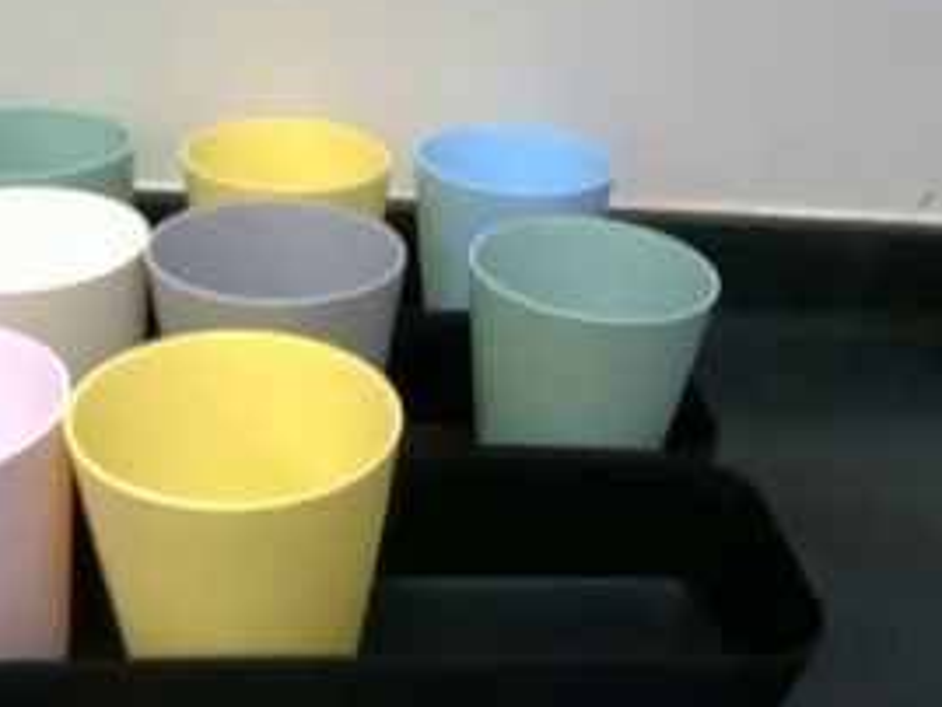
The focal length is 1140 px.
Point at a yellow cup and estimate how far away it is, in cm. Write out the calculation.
Position in the image: (236, 425)
Edge pixels: (231, 330), (237, 652)
Size in pixels = sqrt((237 - 231)^2 + (652 - 330)^2) = 322 px
Actual size: about 7.9 cm
Distance = focal length * actual size / size in pixels = 1140 * 7.9 / 322 = 28.0 cm
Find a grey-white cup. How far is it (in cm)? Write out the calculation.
Position in the image: (260, 264)
Edge pixels: (148, 255), (397, 292)
Size in pixels = sqrt((397 - 148)^2 + (292 - 255)^2) = 252 px
Actual size: about 7.5 cm
Distance = focal length * actual size / size in pixels = 1140 * 7.5 / 252 = 33.9 cm
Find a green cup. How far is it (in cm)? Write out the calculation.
Position in the image: (632, 281)
Edge pixels: (474, 332), (702, 332)
Size in pixels = 702 - 474 = 228 px
Actual size: about 6.6 cm
Distance = focal length * actual size / size in pixels = 1140 * 6.6 / 228 = 33.0 cm
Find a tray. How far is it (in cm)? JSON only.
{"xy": [593, 624], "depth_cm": 33.5}
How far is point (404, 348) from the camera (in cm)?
40.3
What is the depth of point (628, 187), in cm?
48.8
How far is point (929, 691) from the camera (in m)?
0.327
